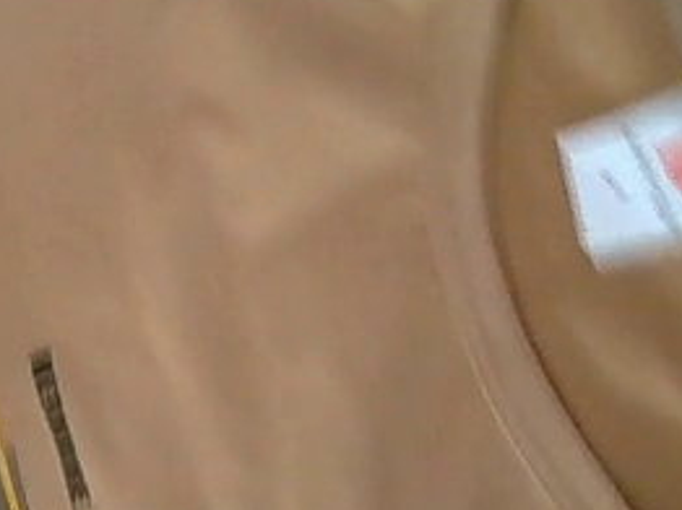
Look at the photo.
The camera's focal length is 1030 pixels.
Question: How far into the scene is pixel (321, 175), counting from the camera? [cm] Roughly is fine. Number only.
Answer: 24

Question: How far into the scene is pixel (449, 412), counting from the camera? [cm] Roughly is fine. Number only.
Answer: 22

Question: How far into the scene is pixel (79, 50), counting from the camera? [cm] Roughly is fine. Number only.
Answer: 28

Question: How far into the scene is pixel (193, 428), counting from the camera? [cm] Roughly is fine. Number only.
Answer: 25

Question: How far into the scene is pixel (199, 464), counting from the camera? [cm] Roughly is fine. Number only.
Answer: 25

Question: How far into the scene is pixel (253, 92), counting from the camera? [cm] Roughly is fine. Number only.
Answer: 25

